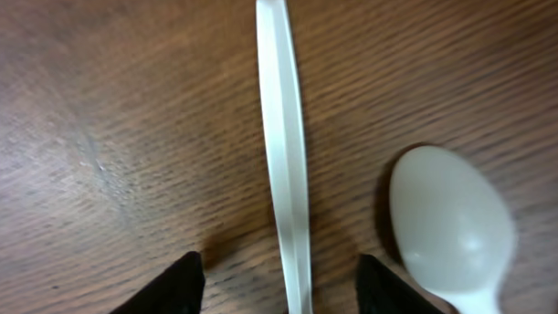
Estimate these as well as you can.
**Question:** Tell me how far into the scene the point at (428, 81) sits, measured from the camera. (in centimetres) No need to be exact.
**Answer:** Its depth is about 9 centimetres.

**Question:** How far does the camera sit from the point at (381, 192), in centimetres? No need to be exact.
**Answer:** About 9 centimetres.

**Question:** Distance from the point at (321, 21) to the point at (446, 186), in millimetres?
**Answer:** Roughly 62 millimetres in a straight line.

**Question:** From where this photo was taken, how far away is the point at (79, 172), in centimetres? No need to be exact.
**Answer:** Somewhere near 9 centimetres.

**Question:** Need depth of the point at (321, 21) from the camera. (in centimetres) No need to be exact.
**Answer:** Looks like 8 centimetres.

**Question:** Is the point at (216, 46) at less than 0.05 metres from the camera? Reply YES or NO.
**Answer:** NO

